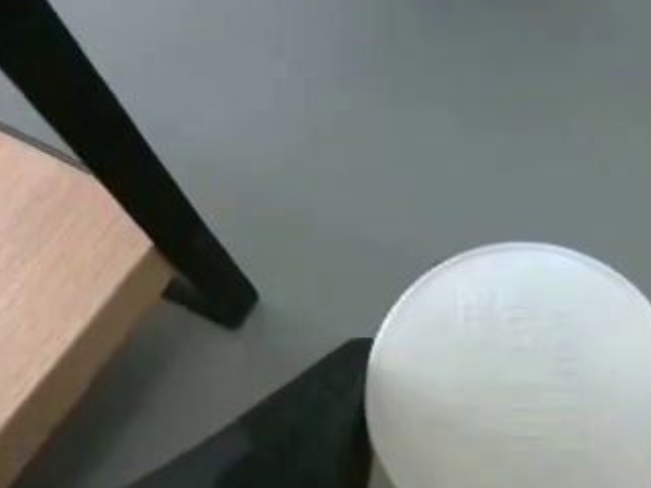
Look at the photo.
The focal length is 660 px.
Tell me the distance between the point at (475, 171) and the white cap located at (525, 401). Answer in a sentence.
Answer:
That's roughly 111 millimeters.
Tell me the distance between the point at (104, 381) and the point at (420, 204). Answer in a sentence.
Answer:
That's roughly 95 millimeters.
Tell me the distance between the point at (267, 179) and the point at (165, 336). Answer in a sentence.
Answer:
That's roughly 53 millimeters.
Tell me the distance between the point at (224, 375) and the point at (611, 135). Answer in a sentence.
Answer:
That's roughly 126 millimeters.
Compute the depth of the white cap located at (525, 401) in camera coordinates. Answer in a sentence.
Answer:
I'd say 86 millimeters.
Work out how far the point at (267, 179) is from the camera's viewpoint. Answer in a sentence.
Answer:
It's roughly 202 millimeters from the lens.
